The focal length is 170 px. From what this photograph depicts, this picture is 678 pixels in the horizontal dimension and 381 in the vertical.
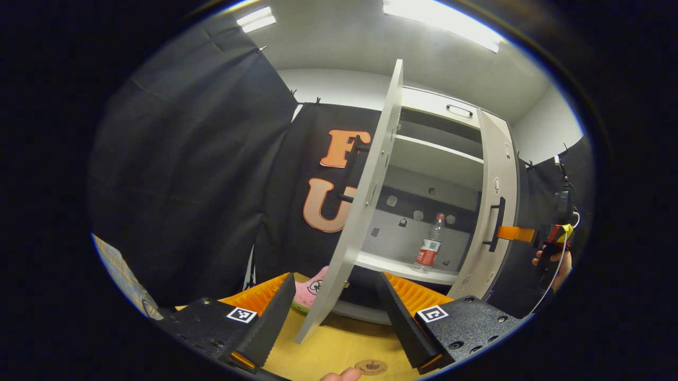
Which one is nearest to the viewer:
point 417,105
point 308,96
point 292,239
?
point 417,105

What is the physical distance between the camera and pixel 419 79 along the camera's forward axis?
129.2 cm

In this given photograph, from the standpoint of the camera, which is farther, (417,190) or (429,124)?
(417,190)

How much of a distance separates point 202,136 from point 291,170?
0.658 meters

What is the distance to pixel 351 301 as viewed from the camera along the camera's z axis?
0.495 m

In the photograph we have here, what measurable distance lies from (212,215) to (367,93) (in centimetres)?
164.2

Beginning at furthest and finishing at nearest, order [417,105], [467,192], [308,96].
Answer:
[308,96] > [467,192] > [417,105]

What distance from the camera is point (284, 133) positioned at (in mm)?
1102

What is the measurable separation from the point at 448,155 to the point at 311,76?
6.403ft

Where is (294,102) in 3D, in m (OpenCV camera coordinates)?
(-0.343, -0.812, 1.141)

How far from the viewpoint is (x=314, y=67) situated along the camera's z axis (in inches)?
64.72

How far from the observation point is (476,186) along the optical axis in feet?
1.920

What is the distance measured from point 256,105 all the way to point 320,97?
840mm

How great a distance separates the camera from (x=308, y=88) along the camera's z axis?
1537 mm

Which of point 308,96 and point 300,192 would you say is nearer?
point 300,192

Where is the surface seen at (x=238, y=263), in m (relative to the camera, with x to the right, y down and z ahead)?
(-0.585, 0.471, 0.794)

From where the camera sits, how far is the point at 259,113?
783 mm

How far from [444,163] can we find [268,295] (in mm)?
669

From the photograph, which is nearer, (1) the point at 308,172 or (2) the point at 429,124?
(2) the point at 429,124

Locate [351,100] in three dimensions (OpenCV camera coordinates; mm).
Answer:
(124, -959, 1340)

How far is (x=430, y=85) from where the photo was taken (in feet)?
4.256

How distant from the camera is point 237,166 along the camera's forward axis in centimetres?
73.3

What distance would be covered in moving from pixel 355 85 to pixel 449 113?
4.304 feet
